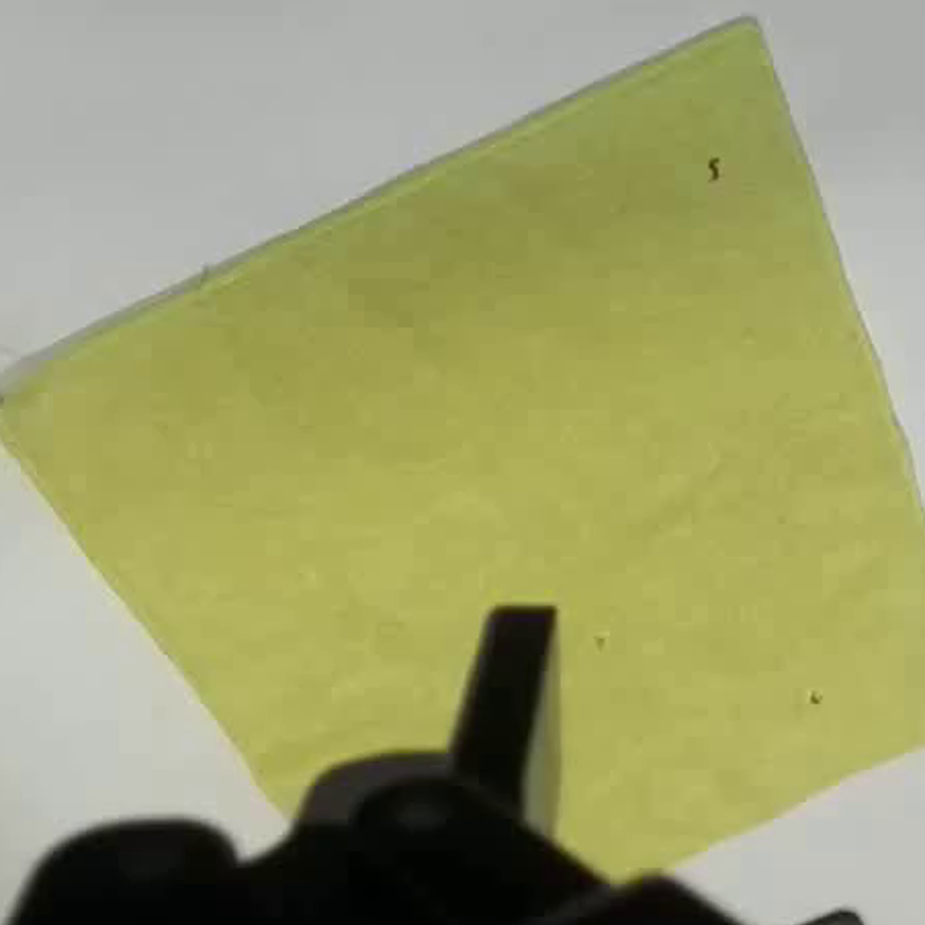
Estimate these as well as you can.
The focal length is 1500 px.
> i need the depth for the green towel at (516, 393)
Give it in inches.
23.5 in
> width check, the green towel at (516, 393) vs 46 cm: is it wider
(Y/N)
N
